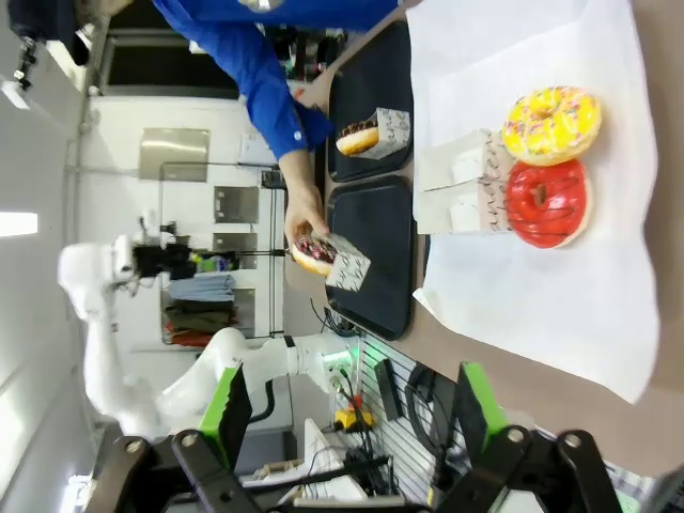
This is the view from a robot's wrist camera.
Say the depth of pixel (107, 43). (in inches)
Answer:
About 132.4 in
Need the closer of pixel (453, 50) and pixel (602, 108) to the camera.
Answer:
Pixel (602, 108)
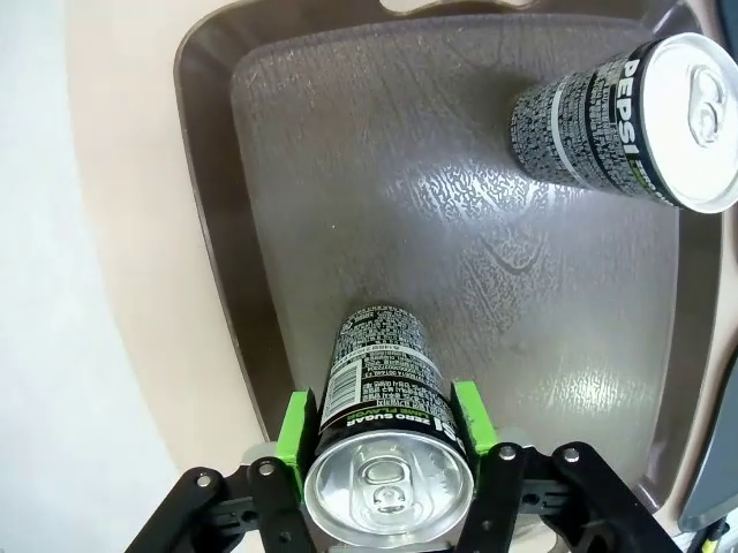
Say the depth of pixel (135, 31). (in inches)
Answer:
About 7.1 in
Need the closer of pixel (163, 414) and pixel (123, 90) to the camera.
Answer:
Pixel (123, 90)
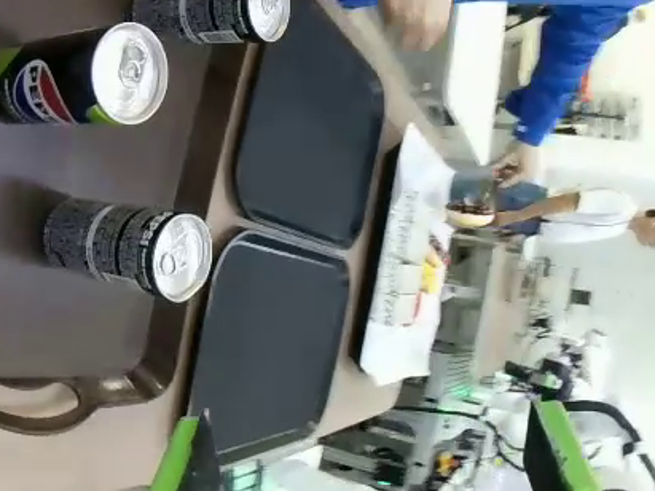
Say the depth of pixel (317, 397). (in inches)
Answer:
About 32.3 in
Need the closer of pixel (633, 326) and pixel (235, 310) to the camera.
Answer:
Pixel (235, 310)
